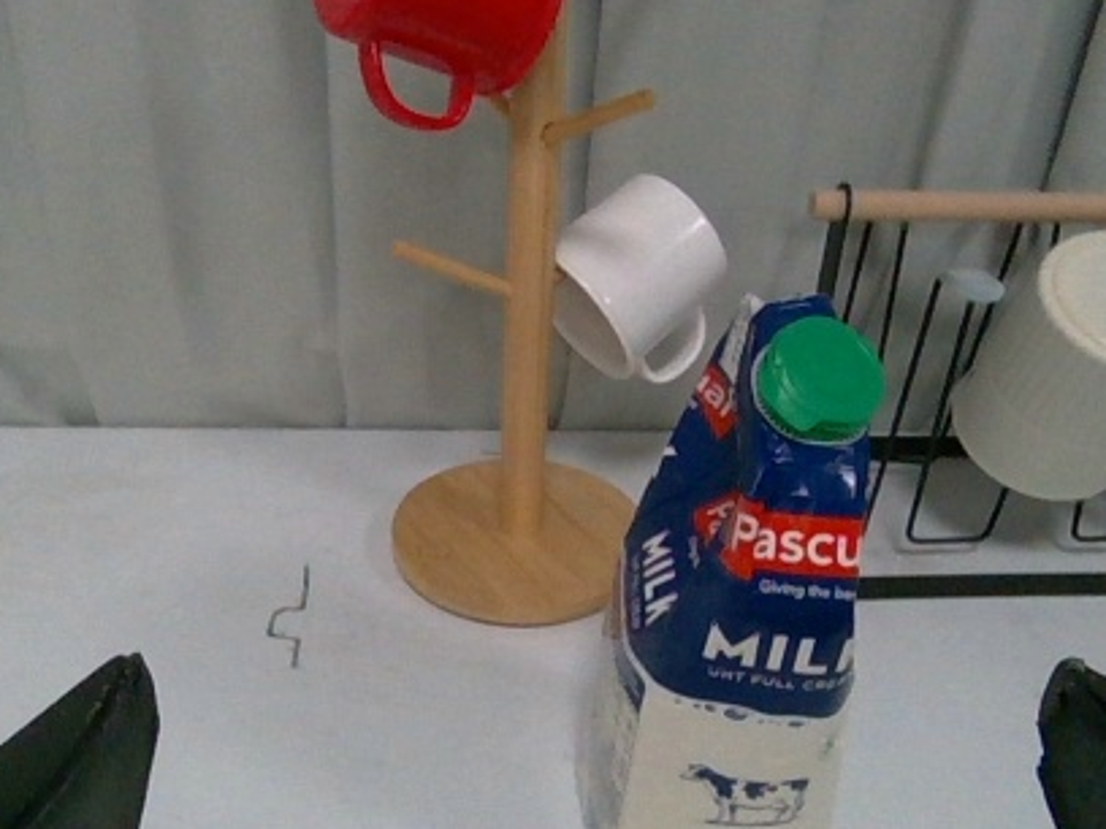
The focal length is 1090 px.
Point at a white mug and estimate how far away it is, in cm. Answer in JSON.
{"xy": [638, 261], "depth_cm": 46.5}
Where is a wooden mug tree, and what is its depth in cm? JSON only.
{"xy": [508, 537], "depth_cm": 52.5}
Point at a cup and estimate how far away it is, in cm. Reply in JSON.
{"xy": [1096, 348], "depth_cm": 41.5}
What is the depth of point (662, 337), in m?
0.492
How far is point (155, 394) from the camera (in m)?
0.615
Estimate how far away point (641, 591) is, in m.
0.331
